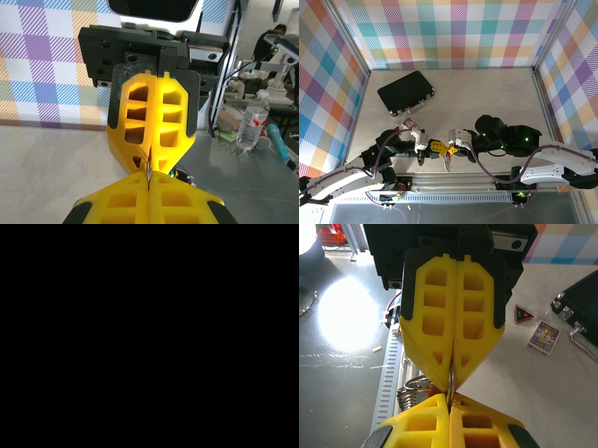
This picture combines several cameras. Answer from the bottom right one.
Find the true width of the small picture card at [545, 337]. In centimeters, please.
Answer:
A grasp on the small picture card at [545, 337] requires a jaw opening of about 6.0 cm.
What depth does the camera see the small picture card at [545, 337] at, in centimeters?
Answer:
The depth of the small picture card at [545, 337] is 47.4 cm.
